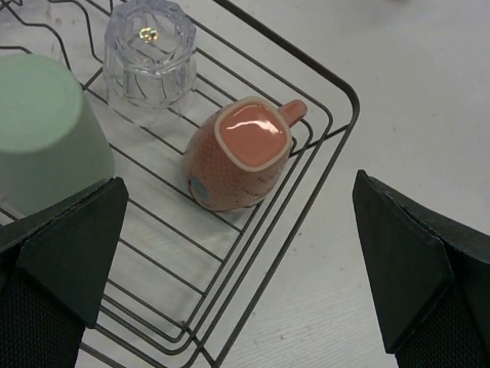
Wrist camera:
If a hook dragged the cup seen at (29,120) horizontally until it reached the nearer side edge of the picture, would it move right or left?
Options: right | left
left

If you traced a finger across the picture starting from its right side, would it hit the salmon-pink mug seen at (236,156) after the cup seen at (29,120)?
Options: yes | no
no

